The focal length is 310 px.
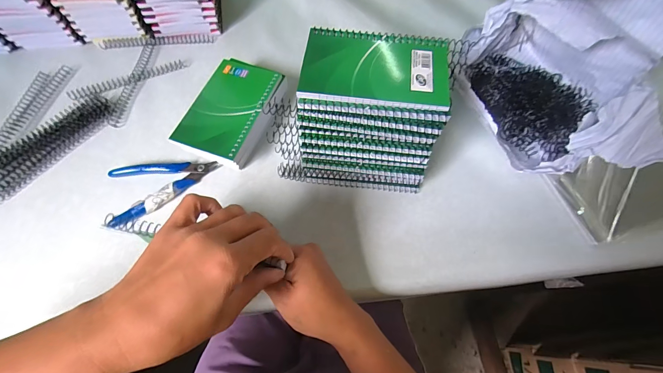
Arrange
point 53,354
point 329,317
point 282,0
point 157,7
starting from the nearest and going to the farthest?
point 53,354, point 329,317, point 157,7, point 282,0

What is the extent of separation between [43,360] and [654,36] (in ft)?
1.935

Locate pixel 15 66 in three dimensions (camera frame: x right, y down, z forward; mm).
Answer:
(-452, -172, 449)

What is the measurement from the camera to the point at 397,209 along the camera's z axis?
35.4cm

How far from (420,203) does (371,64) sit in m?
0.165

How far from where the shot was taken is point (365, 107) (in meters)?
0.270

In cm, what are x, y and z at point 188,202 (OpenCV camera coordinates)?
(-10.4, 1.2, 22.9)

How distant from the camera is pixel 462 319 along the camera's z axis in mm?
1053

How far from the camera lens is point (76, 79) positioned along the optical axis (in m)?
0.433

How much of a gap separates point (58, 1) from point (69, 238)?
1.022 feet

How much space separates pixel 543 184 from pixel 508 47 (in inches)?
8.36

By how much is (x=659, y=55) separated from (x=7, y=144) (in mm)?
754

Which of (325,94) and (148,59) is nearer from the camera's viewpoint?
(325,94)

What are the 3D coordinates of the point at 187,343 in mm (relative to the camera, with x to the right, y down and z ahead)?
(-87, 95, 189)

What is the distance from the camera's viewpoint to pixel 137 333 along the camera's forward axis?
0.175 m

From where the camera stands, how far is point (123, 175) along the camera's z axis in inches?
14.53

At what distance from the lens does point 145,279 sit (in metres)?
0.192

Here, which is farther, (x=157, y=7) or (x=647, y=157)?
(x=157, y=7)

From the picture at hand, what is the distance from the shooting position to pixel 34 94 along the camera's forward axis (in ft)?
1.363

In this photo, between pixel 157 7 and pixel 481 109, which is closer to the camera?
pixel 481 109

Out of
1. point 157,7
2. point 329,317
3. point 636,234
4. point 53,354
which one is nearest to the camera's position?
point 53,354

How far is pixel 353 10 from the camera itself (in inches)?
19.75

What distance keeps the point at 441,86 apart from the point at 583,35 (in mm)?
198
